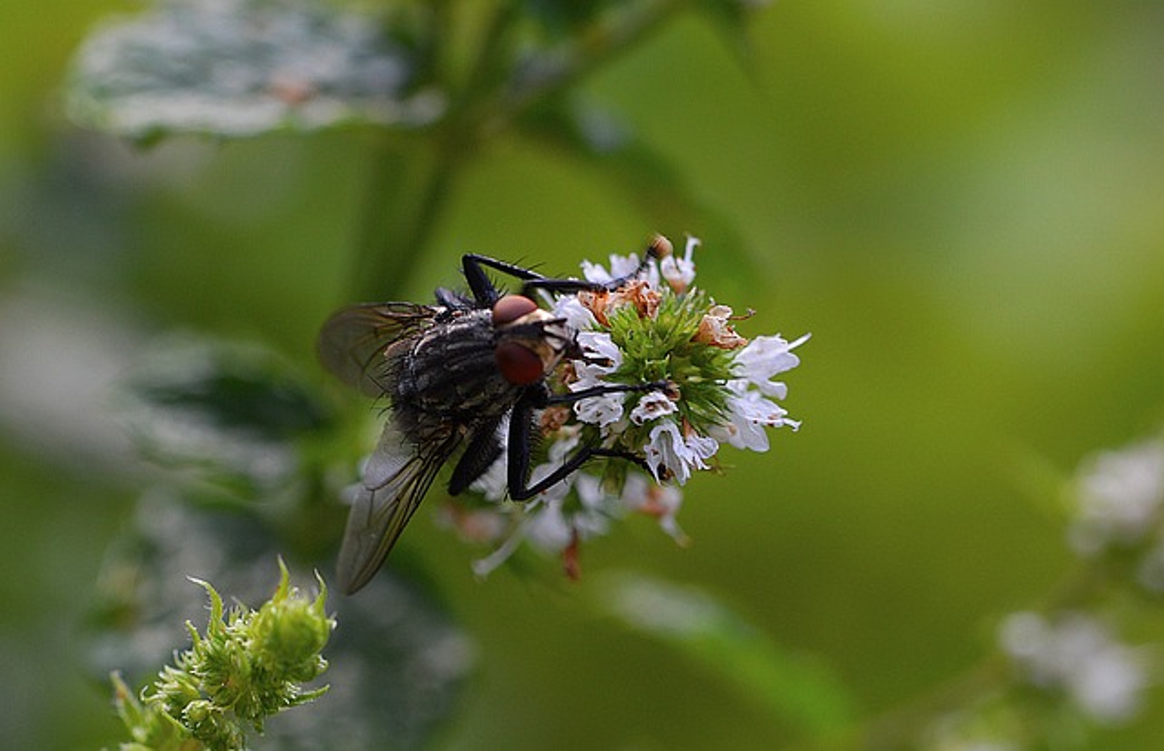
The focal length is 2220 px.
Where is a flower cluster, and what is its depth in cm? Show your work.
Position in the image: (646, 419)
Edge pixels: (486, 571), (726, 306)
Size in pixels = sqrt((726 - 486)^2 + (571 - 306)^2) = 358 px
Actual size ≈ 1.1 cm
Depth = focal length * actual size / size in pixels = 2220 * 1.1 / 358 = 6.8 cm
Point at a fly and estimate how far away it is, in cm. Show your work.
Position in the image: (453, 395)
Edge pixels: (337, 573), (653, 246)
Size in pixels = sqrt((653 - 337)^2 + (573 - 246)^2) = 455 px
Actual size ≈ 1.4 cm
Depth = focal length * actual size / size in pixels = 2220 * 1.4 / 455 = 6.8 cm
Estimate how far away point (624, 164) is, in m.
0.088
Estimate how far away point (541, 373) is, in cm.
6.7
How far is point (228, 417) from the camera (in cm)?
8.8
